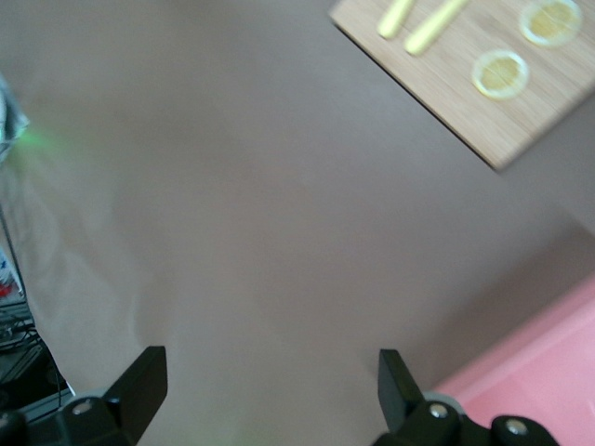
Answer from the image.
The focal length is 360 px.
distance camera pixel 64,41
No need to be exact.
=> Maybe 77 centimetres.
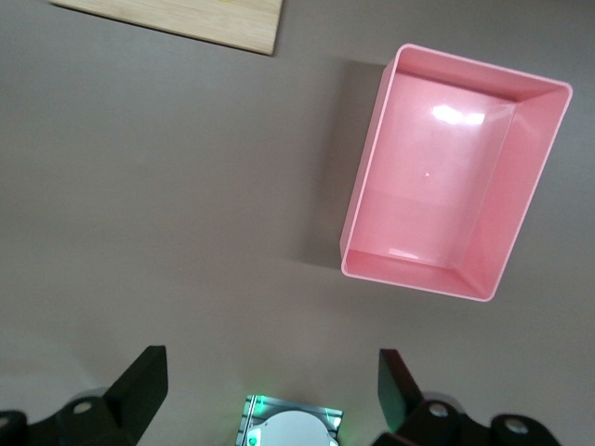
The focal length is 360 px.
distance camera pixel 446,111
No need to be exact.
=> Maybe 57 centimetres.
